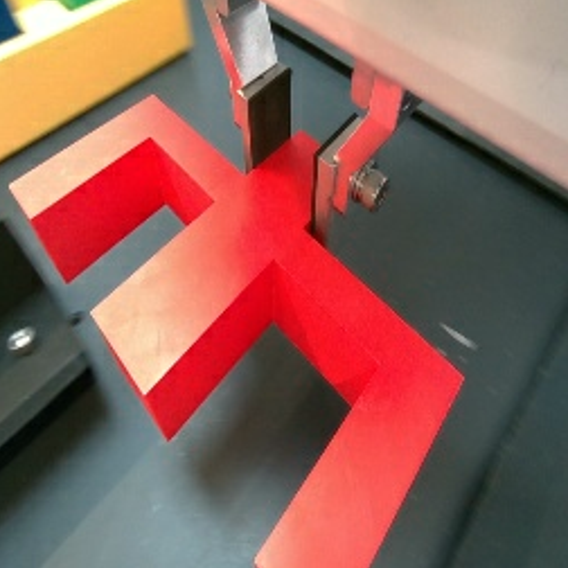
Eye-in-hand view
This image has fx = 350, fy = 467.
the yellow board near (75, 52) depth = 28 centimeters
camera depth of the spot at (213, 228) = 13 centimeters
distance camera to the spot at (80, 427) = 18 centimeters
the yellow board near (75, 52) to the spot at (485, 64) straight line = 32 centimeters
